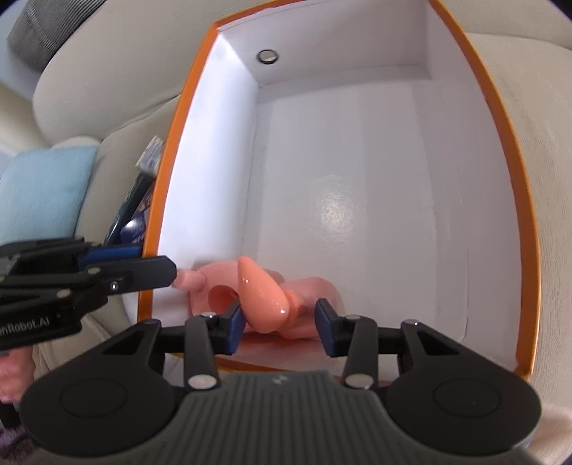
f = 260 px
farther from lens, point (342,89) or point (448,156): point (342,89)
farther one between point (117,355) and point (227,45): point (227,45)
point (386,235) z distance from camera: 22 centimetres
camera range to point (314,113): 28 centimetres
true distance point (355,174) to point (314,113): 9 centimetres
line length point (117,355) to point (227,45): 29 centimetres
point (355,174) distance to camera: 25 centimetres
